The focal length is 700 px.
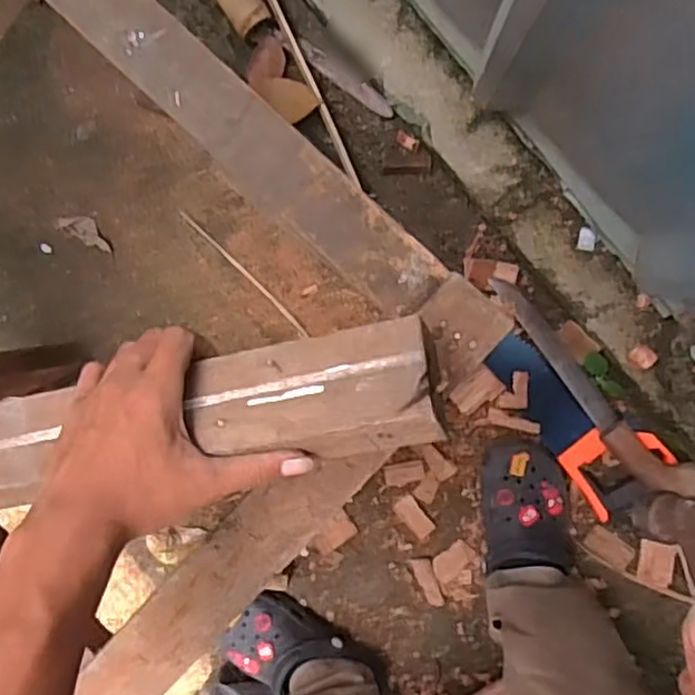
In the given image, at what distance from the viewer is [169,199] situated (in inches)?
36.58

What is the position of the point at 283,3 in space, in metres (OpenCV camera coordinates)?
(-0.083, -0.448, 0.898)

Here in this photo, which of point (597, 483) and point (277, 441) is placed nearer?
point (277, 441)

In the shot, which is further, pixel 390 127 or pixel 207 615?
pixel 390 127

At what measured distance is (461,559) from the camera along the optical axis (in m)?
0.942

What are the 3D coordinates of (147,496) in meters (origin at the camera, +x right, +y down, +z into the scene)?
(-0.105, 0.078, 0.369)

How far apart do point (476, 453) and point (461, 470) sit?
29 millimetres

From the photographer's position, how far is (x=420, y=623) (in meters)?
0.959

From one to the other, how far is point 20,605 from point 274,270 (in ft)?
2.120

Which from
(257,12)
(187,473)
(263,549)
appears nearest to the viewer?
(187,473)

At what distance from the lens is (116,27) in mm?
503

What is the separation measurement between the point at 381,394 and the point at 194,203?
633mm

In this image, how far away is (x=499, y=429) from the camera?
91.8 centimetres

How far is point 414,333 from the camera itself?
1.266 feet

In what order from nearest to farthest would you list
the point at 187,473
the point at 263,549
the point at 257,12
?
the point at 187,473
the point at 263,549
the point at 257,12

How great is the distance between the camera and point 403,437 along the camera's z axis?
388 mm

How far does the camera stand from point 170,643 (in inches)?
20.49

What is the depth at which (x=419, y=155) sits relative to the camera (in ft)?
2.963

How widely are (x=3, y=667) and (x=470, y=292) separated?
34.1 cm

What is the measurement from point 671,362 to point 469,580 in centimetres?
37.7

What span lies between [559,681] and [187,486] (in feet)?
1.548

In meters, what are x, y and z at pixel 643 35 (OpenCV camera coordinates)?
(0.178, -0.188, 0.420)
